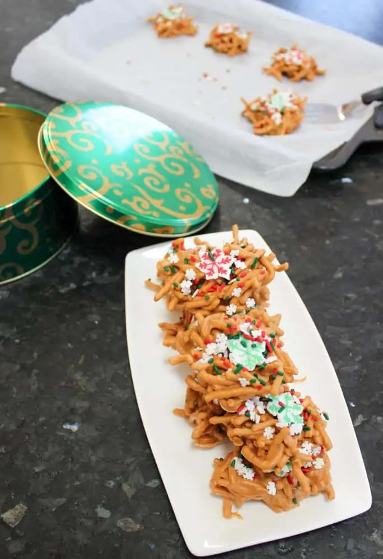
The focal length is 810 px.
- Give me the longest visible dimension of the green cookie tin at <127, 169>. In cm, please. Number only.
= 18.5
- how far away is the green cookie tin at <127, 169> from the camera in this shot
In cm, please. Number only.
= 78.8
